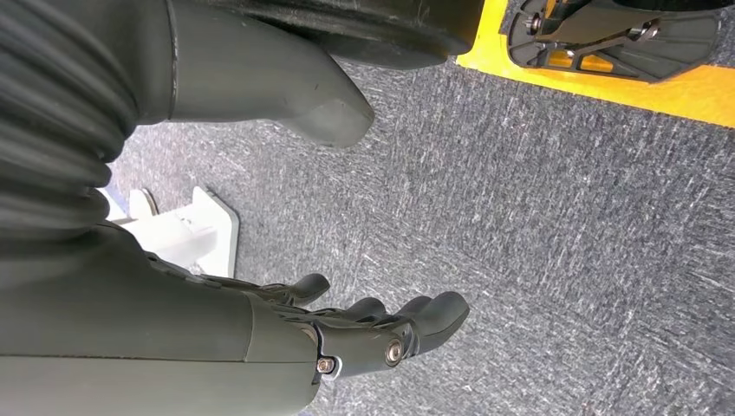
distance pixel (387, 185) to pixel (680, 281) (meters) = 0.429
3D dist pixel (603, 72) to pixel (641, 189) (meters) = 0.142
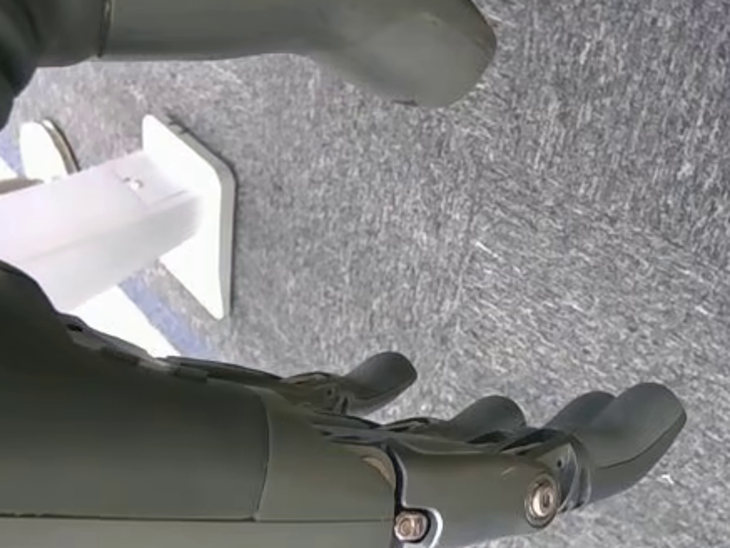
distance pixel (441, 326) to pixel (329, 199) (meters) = 0.218
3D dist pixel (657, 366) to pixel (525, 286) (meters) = 0.151
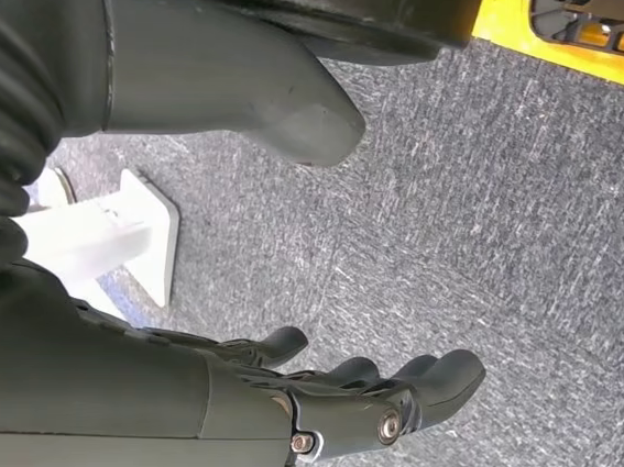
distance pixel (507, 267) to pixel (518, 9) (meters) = 0.288
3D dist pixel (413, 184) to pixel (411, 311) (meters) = 0.177
